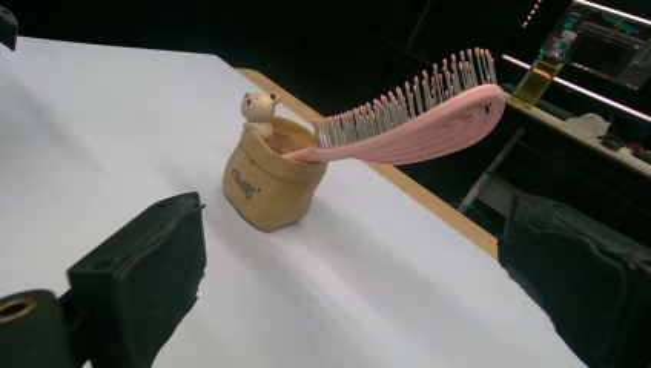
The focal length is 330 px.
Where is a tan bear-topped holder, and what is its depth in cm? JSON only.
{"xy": [269, 181], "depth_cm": 26.5}
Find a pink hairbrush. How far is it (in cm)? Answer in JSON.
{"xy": [419, 124], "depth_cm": 16.1}
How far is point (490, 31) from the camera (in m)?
1.466
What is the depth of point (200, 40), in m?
1.313
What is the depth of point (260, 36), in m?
1.451
